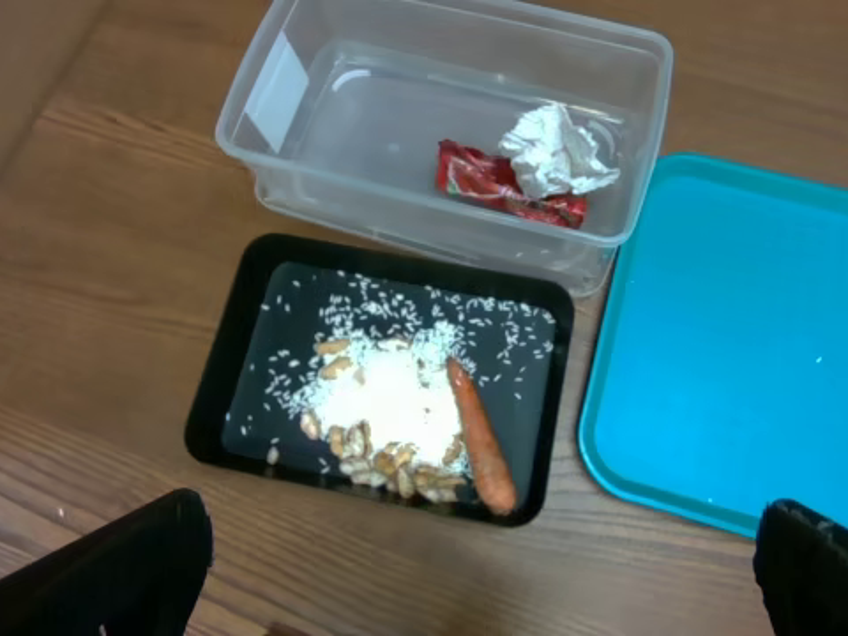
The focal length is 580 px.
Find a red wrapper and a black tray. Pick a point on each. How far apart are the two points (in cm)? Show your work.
Red wrapper: at (474, 174), depth ≈ 48.9 cm
Black tray: at (281, 258), depth ≈ 49.3 cm
Gap in the image plane ≈ 18.0 cm
Depth gap = 49.3 - 48.9 = 0.4 cm
Distance = √(gap in the image plane² + depth gap²) = √(18.0² + 0.4²) = 18.0 cm
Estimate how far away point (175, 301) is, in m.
0.489
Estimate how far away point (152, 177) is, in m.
0.525
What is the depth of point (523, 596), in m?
0.421
